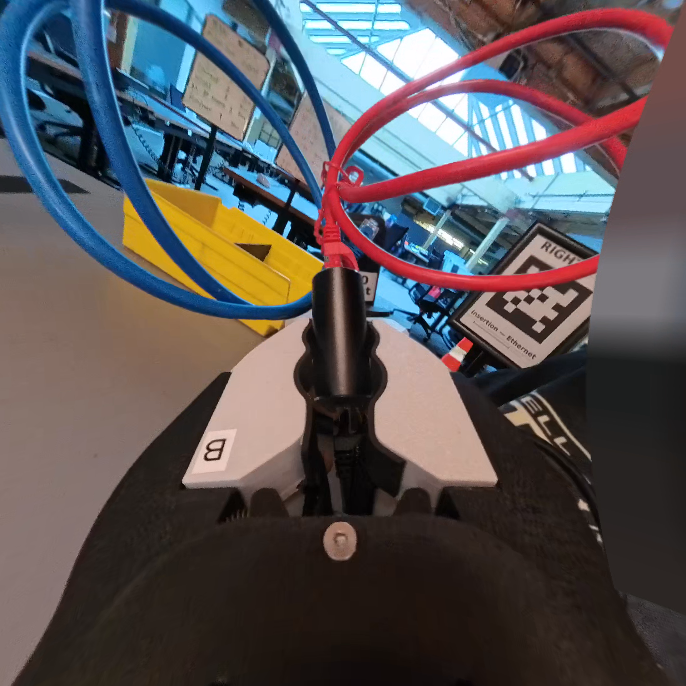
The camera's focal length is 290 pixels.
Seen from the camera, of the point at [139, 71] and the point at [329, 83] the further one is the point at [329, 83].
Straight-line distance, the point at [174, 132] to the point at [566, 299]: 375.0cm.
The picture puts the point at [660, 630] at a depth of 16.2cm.
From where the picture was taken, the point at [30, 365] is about 22.4cm away.
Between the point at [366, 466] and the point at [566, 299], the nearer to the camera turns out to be the point at [366, 466].
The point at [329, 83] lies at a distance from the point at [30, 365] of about 650.9cm.
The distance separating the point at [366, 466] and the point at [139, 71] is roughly 593.1cm.
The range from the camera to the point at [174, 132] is 290.1cm.
